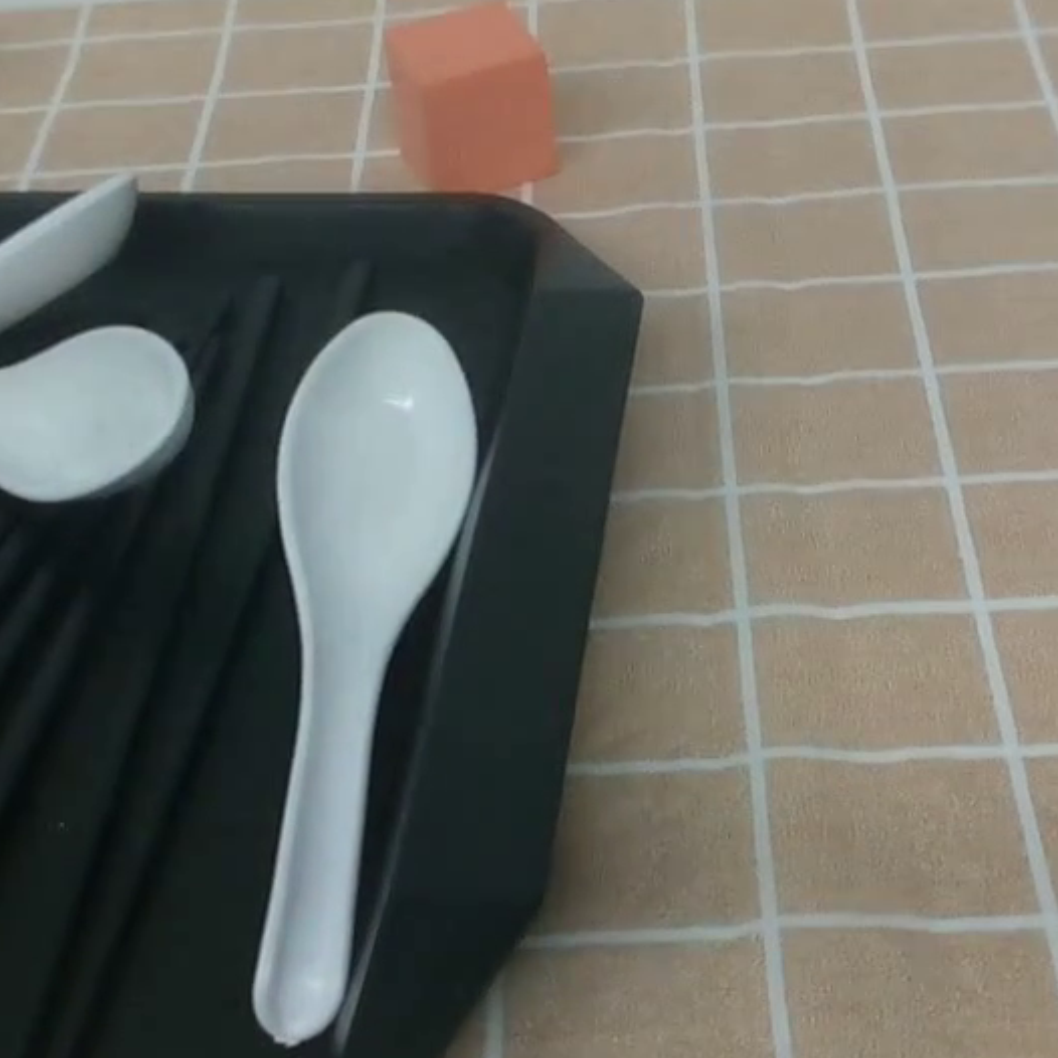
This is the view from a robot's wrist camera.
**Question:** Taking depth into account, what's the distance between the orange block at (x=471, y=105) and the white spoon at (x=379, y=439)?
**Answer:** 0.136 m.

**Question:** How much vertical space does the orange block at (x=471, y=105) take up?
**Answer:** 0.034 m.

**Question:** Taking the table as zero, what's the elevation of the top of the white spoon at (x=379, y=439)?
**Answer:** 0.032 m.

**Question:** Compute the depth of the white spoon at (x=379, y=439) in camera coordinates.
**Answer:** 0.384 m.

